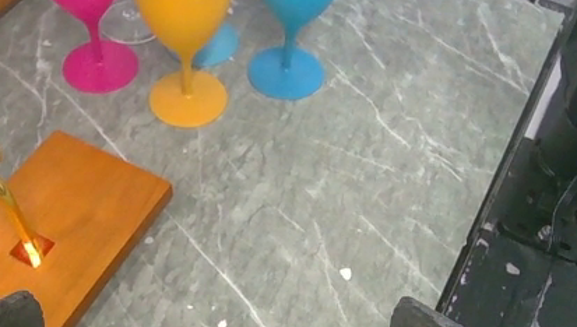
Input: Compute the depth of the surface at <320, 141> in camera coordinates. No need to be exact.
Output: Approx. 0.56 m
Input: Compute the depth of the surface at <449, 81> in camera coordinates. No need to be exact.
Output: Approx. 0.63 m
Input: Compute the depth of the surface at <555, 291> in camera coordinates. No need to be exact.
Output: Approx. 0.48 m
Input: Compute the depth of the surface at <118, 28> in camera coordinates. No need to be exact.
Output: Approx. 0.63 m
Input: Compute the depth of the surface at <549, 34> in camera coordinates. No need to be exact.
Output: Approx. 0.69 m
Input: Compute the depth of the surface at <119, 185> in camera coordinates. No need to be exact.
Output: Approx. 0.48 m
